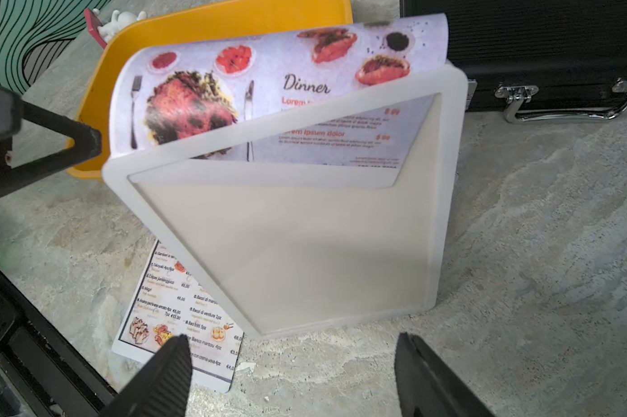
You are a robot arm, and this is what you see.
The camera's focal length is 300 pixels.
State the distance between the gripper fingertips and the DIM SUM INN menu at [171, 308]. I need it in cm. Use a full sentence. Measured from the fingertips, the DIM SUM INN menu at [171, 308] is 27 centimeters away.
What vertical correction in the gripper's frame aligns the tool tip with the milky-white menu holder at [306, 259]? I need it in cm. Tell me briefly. Move 4 centimeters down.
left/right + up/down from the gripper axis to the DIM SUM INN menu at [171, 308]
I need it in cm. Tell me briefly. You'd move 12 centimeters left and 17 centimeters down.
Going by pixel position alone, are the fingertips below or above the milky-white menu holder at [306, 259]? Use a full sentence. In the picture, the fingertips are below the milky-white menu holder at [306, 259].
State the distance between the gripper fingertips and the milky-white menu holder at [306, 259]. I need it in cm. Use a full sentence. Measured from the fingertips, the milky-white menu holder is 10 centimeters away.
